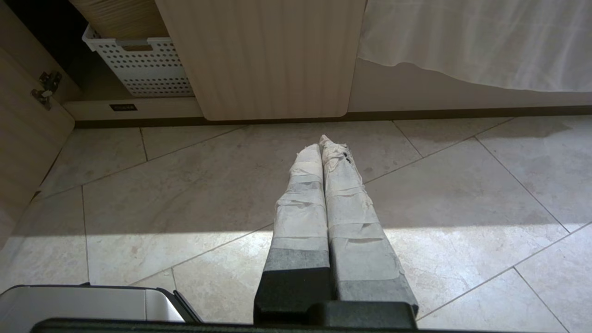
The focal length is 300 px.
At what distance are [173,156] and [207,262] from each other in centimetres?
34.6

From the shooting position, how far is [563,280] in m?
0.674

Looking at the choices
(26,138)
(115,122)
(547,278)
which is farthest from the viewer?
(115,122)

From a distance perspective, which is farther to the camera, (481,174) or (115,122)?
(115,122)

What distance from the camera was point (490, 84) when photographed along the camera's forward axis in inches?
30.36

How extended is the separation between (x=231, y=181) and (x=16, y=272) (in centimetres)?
55.3

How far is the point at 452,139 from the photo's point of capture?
884mm

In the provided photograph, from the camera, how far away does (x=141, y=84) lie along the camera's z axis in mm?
864

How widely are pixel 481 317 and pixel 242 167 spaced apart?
67.9 cm

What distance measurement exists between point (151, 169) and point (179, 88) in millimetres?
249

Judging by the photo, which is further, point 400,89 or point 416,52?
point 400,89

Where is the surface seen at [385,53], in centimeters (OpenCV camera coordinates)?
(20.3, -26.8, 69.5)

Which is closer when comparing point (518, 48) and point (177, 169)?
point (518, 48)

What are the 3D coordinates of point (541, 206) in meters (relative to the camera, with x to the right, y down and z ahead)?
(0.635, 0.099, 0.771)

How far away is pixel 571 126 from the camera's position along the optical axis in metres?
0.907

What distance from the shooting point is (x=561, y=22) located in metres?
0.643

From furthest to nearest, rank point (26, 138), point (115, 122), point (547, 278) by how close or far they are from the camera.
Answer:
1. point (115, 122)
2. point (26, 138)
3. point (547, 278)

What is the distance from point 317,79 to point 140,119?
566mm

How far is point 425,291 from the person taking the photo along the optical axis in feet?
2.191

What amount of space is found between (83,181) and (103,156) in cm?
9.0

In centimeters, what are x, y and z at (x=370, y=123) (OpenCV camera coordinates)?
(22.4, -14.1, 92.7)

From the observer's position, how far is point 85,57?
99.3cm

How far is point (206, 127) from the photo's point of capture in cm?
93.7
